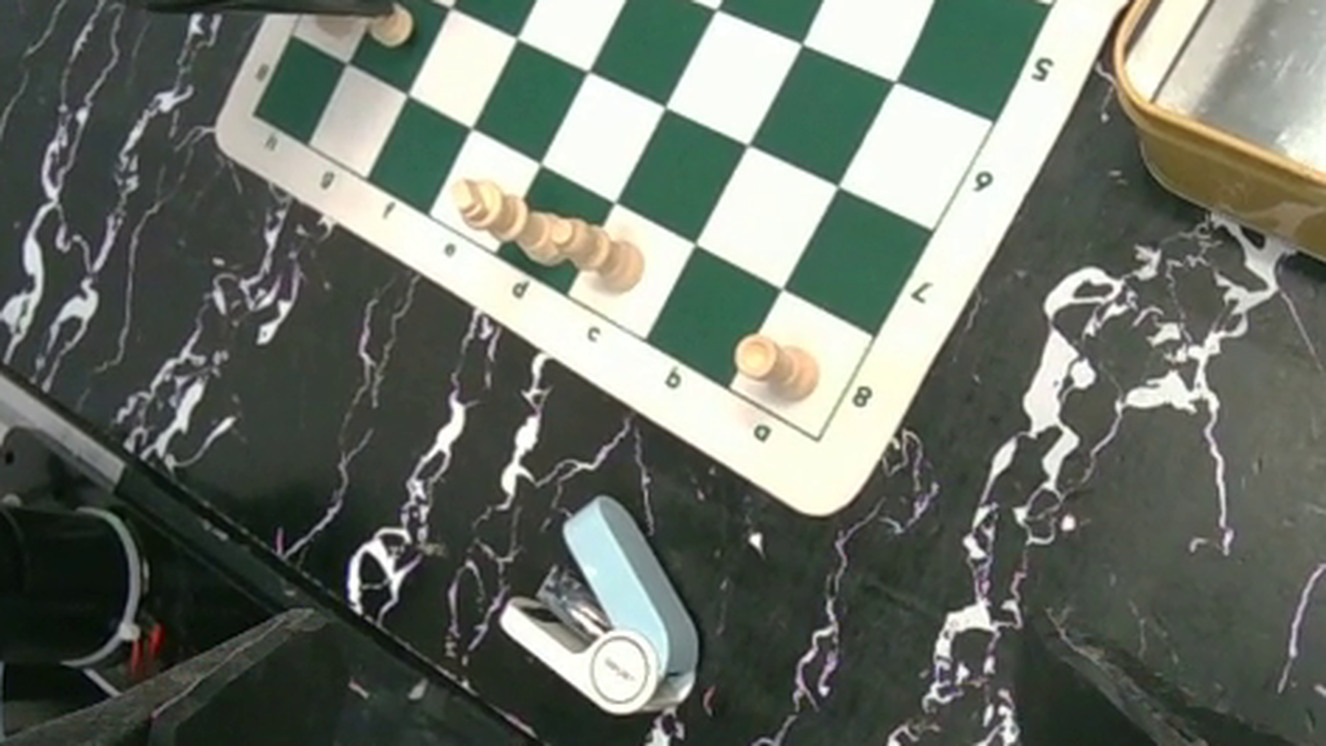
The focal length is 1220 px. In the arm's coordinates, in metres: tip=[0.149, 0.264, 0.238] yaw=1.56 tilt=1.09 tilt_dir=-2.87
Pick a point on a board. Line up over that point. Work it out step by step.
Board: pixel (769, 9)
Going straight down, the gripper lands at: (1058, 659)
Gap right in the picture ≈ -0.083 m
Gap up in the picture ≈ 0.216 m
Picture right, in the arm's axes = (cos(yaw), sin(yaw)) = (cos(1.56), sin(1.56)) = (0.011, 1.000)
Picture up, in the arm's axes = (-sin(yaw), cos(yaw)) = (-1.000, 0.011)
Move = gap right × picture right + gap up × picture up = -0.083 × (0.011, 1.000) + 0.216 × (-1.000, 0.011) = (-0.217, -0.081) m
Goal = tip + move = (0.149, 0.264) + (-0.217, -0.081) = (-0.068, 0.183) m
Distance to move = √((-0.217)² + (-0.081)²) = 0.232 m
Already lined up (within 0.02 m)? 0.232 ≥ 0.02, so no
